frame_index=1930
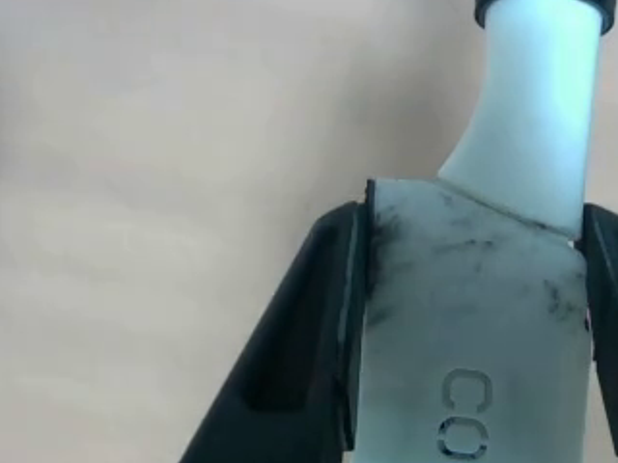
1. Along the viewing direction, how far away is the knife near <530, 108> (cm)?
The knife near <530, 108> sits about 11.2 cm away.
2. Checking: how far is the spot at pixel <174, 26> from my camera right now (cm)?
Maybe 36.2 cm.
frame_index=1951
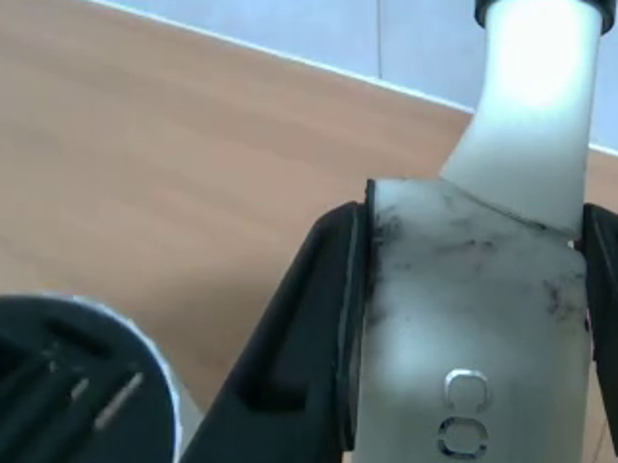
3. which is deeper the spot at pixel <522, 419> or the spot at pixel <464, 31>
The spot at pixel <464, 31> is farther.
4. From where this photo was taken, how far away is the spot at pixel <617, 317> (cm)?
The spot at pixel <617, 317> sits about 8.9 cm away.
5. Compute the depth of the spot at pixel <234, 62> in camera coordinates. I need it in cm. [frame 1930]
It's roughly 34.8 cm from the lens.
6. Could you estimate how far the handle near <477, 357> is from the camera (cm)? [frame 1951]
Depth: 10.6 cm.
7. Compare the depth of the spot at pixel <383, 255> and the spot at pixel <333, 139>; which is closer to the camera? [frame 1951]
The spot at pixel <383, 255> is the nearer one.
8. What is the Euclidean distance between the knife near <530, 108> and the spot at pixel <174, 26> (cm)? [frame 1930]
Straight line: 28.8 cm.
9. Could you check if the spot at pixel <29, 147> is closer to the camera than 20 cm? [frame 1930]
no
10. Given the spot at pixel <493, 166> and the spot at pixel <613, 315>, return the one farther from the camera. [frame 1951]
Farther: the spot at pixel <493, 166>
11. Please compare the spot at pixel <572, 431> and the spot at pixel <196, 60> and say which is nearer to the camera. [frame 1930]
That's the spot at pixel <572, 431>.
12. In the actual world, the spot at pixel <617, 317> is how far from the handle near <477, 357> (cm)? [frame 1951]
My estimate is 2.6 cm.
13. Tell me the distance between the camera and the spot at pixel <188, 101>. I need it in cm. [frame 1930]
Its depth is about 33.7 cm.
